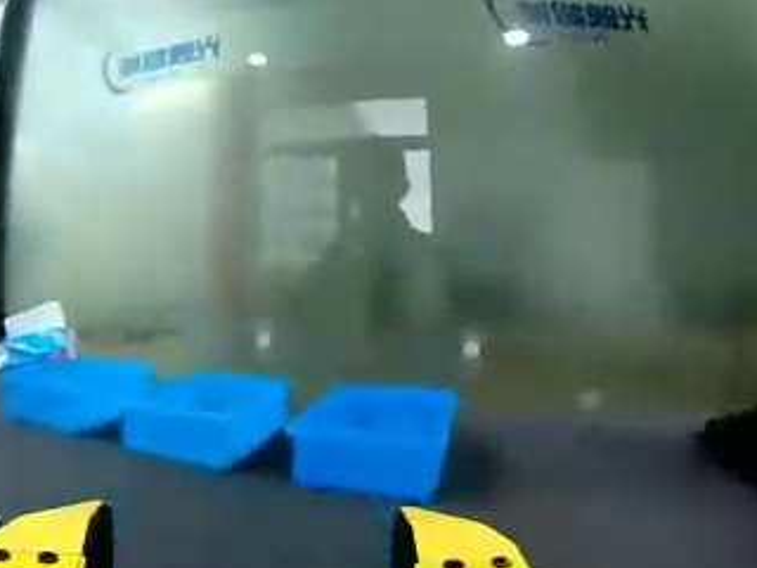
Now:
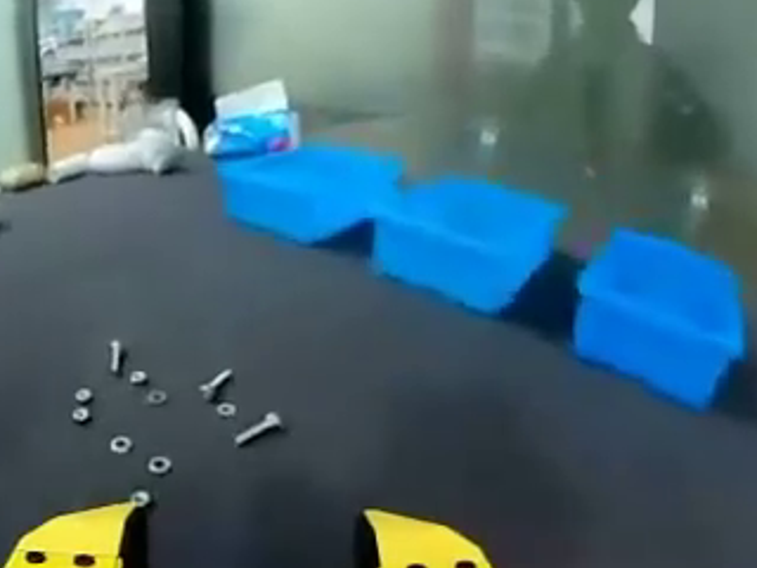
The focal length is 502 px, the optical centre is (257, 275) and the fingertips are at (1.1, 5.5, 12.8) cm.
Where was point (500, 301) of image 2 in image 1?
[233, 459]
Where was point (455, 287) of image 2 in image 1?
[192, 453]
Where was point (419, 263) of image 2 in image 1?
[162, 438]
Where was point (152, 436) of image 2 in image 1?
out of view
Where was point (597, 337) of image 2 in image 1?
[313, 467]
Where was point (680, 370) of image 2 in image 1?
[398, 477]
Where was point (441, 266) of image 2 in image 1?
[180, 438]
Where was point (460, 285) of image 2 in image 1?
[196, 451]
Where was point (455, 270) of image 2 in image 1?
[192, 440]
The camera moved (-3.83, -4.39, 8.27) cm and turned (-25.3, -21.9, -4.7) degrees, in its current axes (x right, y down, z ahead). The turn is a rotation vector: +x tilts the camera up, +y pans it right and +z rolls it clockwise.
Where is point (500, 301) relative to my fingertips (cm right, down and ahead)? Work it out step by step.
In image 1: (233, 459)
Lens distortion: too large to triangulate
Estimated depth ≈ 31.9 cm
Right of the camera ≈ 16.9 cm
Down from the camera ≈ 1.8 cm
From the fingertips = (right, down, depth) - fingertips = (16.9, 1.8, 31.9) - (1.1, 5.5, 12.8) = (15.8, -3.7, 19.1) cm
Between the fingers? no
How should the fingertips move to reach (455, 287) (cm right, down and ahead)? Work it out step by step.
In image 1: (192, 453)
Lens distortion: too large to triangulate
Estimated depth ≈ 33.8 cm
Right of the camera ≈ 14.1 cm
Down from the camera ≈ 0.8 cm
From the fingertips = (right, down, depth) - fingertips = (14.1, 0.8, 33.8) - (1.1, 5.5, 12.8) = (13.0, -4.7, 21.0) cm
Between the fingers? no
